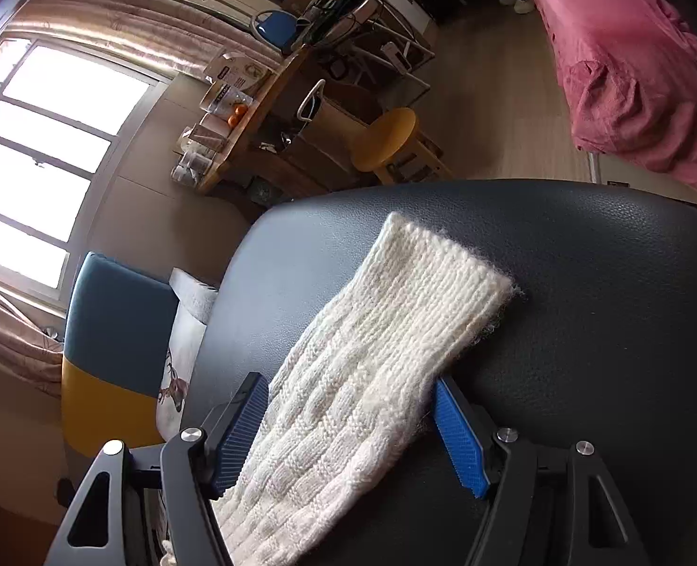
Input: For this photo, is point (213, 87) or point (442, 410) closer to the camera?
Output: It's point (442, 410).
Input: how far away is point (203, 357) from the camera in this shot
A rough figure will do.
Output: Its depth is about 36cm.
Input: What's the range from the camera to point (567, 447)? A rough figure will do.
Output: 7cm.
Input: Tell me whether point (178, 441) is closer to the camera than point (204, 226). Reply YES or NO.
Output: YES
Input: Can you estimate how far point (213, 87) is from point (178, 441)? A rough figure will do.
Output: Looks like 111cm.
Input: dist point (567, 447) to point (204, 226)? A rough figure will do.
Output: It comes to 125cm.
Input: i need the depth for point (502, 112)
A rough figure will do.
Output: Maybe 74cm.
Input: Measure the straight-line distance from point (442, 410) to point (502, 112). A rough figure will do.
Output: About 102cm apart.
